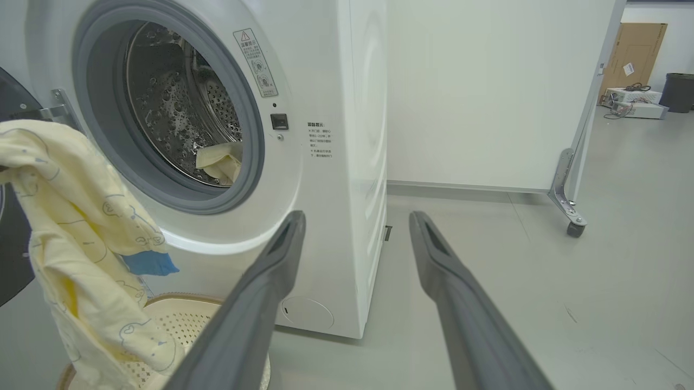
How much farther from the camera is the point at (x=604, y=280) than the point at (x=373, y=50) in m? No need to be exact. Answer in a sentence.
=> That's about 0.22 metres.
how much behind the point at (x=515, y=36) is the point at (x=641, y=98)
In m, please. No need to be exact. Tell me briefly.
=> Roughly 2.02 metres.
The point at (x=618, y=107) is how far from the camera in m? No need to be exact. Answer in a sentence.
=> The point at (x=618, y=107) sits about 2.76 metres away.
